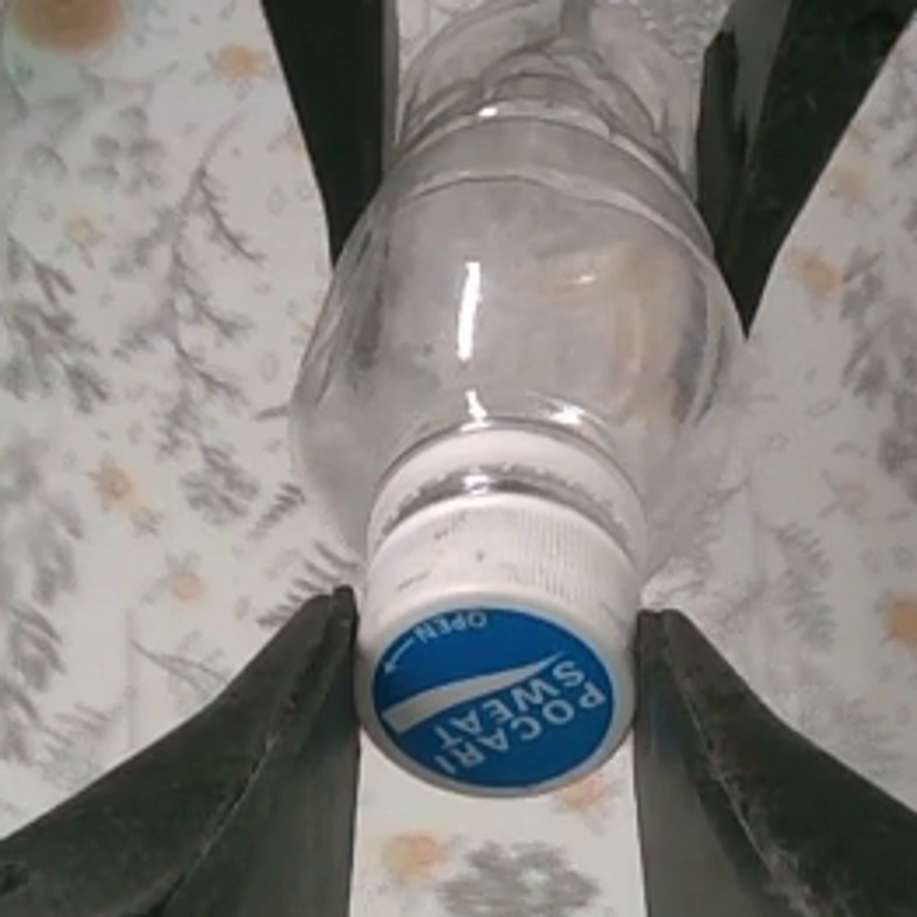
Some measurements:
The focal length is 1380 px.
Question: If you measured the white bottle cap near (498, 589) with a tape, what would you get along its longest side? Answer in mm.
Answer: 40 millimeters.

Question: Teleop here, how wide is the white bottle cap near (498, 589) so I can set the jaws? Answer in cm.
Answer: 2.8 centimeters.

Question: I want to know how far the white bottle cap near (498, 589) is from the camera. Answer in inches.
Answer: 5.3 inches.

